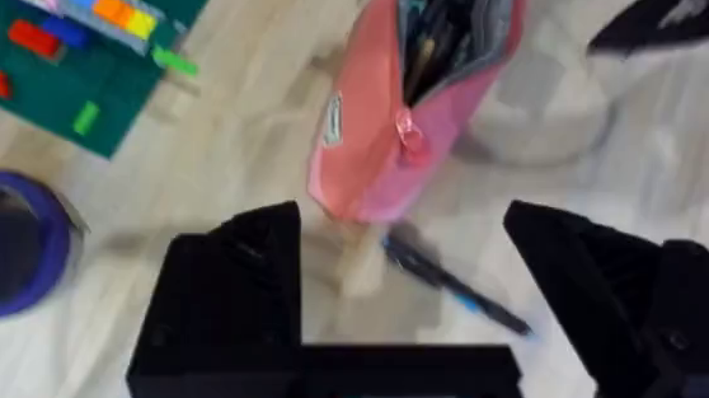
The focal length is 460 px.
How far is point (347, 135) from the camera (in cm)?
31.6
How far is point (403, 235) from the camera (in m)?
0.364
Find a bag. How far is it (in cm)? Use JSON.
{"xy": [388, 134], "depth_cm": 28.3}
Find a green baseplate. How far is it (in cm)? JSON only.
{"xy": [101, 75], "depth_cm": 36.1}
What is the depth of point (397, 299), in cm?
35.3
